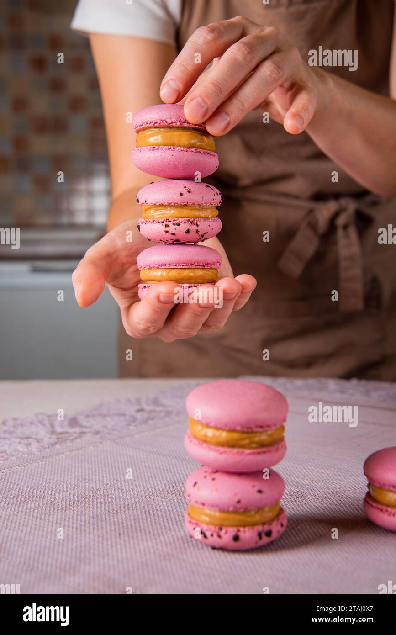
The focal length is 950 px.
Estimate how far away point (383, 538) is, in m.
0.460
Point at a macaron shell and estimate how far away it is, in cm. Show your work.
Location: (236, 533)
Endpoints: (190, 535), (283, 531)
Size in pixels = √((283 − 190)² + (535 − 531)²) = 93 px
Real size ≈ 4.5 cm
Distance from the camera = focal length × real size ÷ size in pixels = 950 × 4.5 ÷ 93 = 46.0 cm
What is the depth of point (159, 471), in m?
0.537
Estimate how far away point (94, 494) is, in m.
0.506
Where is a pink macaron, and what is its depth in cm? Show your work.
Location: (234, 509)
Endpoints: (188, 505), (285, 514)
Size in pixels = √((285 − 188)² + (514 − 505)²) = 97 px
Real size ≈ 4.6 cm
Distance from the camera = focal length × real size ÷ size in pixels = 950 × 4.6 ÷ 97 = 45.1 cm
